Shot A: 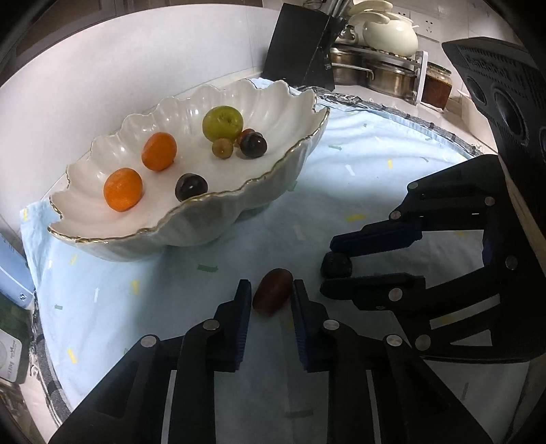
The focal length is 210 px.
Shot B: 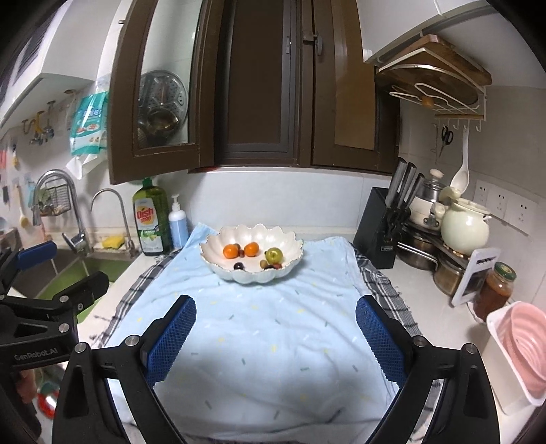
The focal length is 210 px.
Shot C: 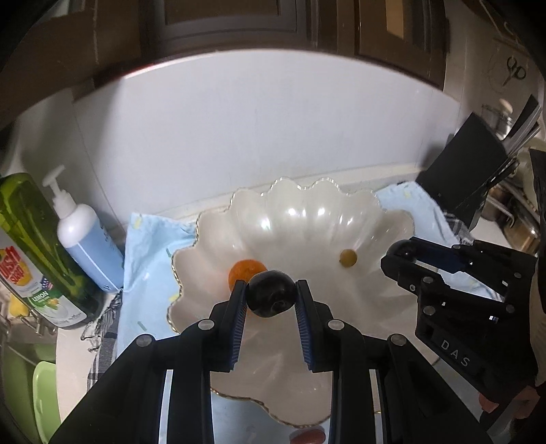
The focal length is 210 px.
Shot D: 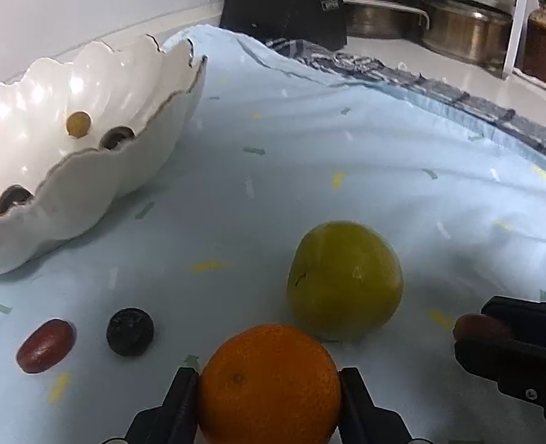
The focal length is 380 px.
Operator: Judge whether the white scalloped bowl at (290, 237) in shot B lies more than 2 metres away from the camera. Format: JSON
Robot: {"value": false}
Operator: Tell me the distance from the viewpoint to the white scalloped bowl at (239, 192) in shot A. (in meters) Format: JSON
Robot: {"value_m": 0.096}
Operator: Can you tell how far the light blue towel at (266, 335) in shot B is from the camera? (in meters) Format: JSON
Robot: {"value_m": 0.363}
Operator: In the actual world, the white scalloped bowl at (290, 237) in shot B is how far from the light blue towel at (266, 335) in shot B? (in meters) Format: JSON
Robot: {"value_m": 0.330}
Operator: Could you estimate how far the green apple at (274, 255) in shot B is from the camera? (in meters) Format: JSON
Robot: {"value_m": 0.566}
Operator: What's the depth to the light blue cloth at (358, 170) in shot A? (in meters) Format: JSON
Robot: {"value_m": 0.196}
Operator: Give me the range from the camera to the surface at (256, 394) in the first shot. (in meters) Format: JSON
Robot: {"value_m": 0.089}
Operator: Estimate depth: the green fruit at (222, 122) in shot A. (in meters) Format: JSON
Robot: {"value_m": 0.203}
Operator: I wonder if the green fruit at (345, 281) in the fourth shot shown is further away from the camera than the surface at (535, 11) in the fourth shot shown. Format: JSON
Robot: {"value": false}
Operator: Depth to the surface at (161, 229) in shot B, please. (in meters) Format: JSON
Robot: {"value_m": 0.596}
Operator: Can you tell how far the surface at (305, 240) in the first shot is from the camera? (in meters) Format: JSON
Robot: {"value_m": 0.149}
